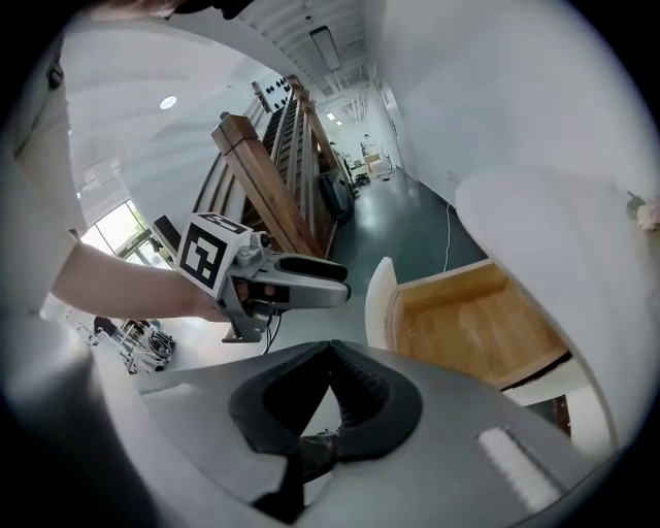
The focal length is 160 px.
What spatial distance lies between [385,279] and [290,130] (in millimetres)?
1646

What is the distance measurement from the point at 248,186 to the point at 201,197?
5.345 ft

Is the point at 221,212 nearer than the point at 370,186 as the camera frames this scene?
Yes

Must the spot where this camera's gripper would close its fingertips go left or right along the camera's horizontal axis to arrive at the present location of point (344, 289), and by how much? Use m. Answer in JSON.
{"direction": "right", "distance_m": 0.025}

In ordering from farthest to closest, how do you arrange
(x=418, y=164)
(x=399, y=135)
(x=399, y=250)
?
(x=399, y=135) → (x=418, y=164) → (x=399, y=250)

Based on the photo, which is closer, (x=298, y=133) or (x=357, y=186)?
(x=298, y=133)

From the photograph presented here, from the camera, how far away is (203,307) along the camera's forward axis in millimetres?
177

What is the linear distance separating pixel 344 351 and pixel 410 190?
108.99 inches

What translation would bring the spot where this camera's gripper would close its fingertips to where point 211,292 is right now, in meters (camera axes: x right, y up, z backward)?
(-0.117, 0.023, -0.035)

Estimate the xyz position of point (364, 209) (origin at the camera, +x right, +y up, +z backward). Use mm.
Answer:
(569, 870, -2391)

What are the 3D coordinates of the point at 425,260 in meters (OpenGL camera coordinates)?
(0.777, 0.029, -1.140)

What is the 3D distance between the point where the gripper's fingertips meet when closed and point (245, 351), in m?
1.597

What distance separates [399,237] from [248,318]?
1611 mm

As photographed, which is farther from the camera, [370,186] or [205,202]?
[370,186]

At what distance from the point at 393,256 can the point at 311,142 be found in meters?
2.000

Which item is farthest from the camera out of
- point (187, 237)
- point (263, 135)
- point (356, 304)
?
point (263, 135)

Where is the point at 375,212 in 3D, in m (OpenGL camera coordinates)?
(0.679, 0.741, -2.146)

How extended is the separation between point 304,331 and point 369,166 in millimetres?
4758

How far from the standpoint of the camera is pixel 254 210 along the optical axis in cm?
208.5

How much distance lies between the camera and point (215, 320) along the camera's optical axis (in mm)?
187

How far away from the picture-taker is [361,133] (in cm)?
370.3

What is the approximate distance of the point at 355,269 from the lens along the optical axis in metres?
1.462

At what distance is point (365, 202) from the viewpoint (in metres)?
2.596

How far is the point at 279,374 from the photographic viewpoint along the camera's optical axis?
60mm

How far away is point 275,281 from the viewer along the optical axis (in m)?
0.160

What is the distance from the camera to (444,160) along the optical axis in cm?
113.1

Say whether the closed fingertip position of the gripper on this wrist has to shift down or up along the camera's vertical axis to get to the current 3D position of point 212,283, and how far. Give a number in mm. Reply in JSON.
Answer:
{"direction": "up", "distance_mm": 33}
